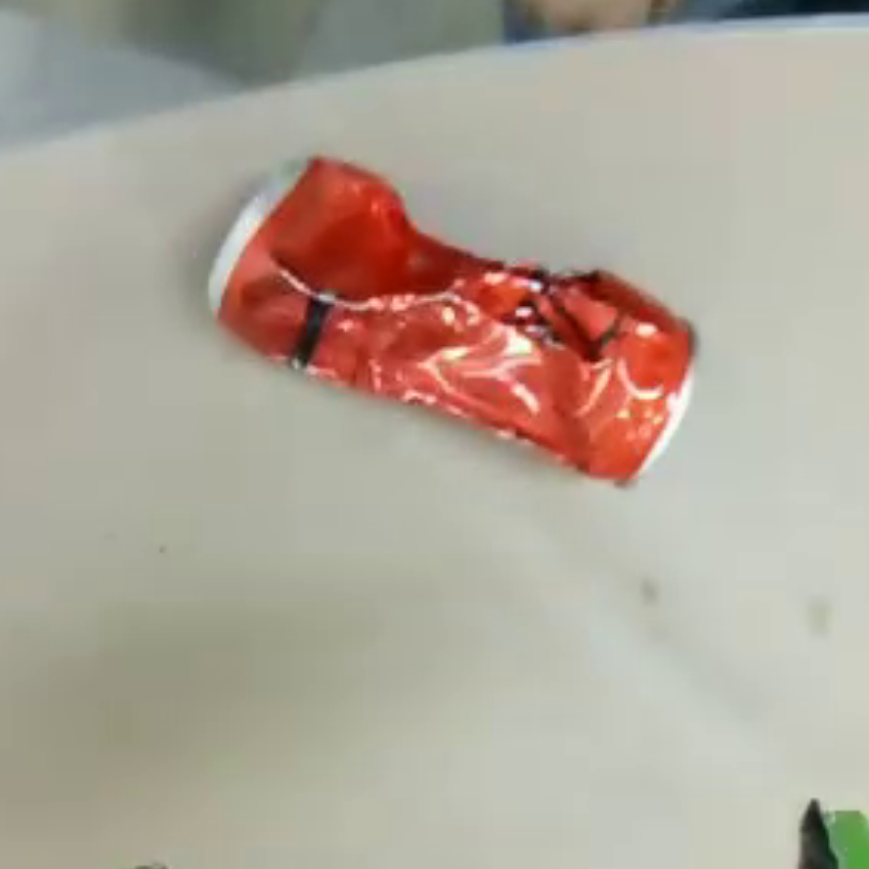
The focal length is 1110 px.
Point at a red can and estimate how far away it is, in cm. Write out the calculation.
Position in the image: (455, 360)
Edges: (234, 228), (681, 418)
Size in pixels = sqrt((681 - 234)^2 + (418 - 228)^2) = 486 px
Physical size: about 12.7 cm
Depth = focal length * physical size / size in pixels = 1110 * 12.7 / 486 = 29.0 cm
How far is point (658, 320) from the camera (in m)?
0.278
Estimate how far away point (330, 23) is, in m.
1.103
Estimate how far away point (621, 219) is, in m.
0.323
